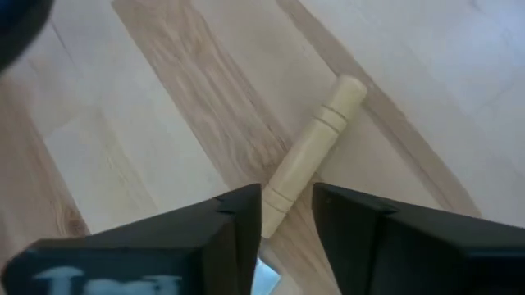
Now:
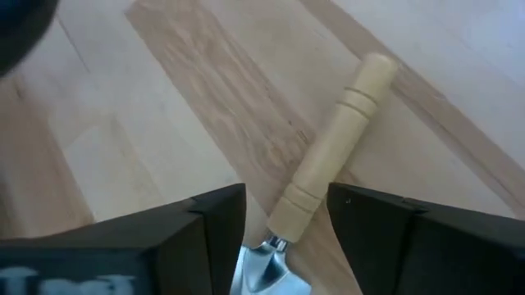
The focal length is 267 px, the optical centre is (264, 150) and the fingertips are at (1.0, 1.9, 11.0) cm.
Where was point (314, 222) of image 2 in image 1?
[286, 220]
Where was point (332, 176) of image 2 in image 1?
[305, 182]
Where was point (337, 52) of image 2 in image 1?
[317, 67]
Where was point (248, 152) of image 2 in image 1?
[229, 153]
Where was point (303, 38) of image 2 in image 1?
[287, 50]
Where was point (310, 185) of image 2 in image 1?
[285, 187]
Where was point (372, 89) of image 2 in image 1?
[344, 109]
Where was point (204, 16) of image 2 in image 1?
[193, 17]
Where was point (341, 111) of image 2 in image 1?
[316, 126]
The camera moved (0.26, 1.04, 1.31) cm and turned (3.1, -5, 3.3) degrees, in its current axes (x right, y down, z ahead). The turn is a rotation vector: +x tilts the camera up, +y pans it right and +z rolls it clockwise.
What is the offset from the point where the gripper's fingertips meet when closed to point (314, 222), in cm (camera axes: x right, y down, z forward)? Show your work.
Match in image 1: (286, 220)
Lens distortion: small
Corrected for the turn = (286, 220) rotated by (-3.1, 5, -3.3) degrees = (315, 234)
Disparity in y = 234 − 222 = 12 px
Pixels from centre = 234 − 150 = 84 px
Depth = (focal length × move down − pixels from centre × move ahead) / disparity = (267 × 1.04 − 84 × 1.31) / 12 = (277.68 − 110.04) / 12 = 167.64 / 12 = 14.0 cm
Right of the camera = (x − centre x) × depth / focal length = (314 − 264) × 14.0 / 267 = 2.6 cm
Down from the camera = (y − centre y) × depth / focal length = (222 − 150) × 14.0 / 267 = 3.8 cm
Offset = (right, down, depth) − fingertips = (2.6, 3.8, 14.0) − (1.0, 1.9, 11.0) = (1.6, 1.9, 3.0) cm
Between the fingers? no
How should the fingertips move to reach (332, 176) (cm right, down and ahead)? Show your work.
Match in image 1: (305, 182)
Lens distortion: small
Corrected for the turn = (305, 182) rotated by (-3.1, 5, -3.3) degrees = (332, 194)
Disparity in y = 194 − 176 = 18 px
Pixels from centre = 194 − 150 = 44 px
Depth = (focal length × move down − pixels from centre × move ahead) / disparity = (267 × 1.04 − 44 × 1.31) / 18 = (277.68 − 57.64) / 18 = 220.04 / 18 = 12.2 cm
Right of the camera = (x − centre x) × depth / focal length = (332 − 264) × 12.2 / 267 = 3.1 cm
Down from the camera = (y − centre y) × depth / focal length = (176 − 150) × 12.2 / 267 = 1.2 cm
Offset = (right, down, depth) − fingertips = (3.1, 1.2, 12.2) − (1.0, 1.9, 11.0) = (2.1, -0.7, 1.2) cm
Between the fingers? maybe
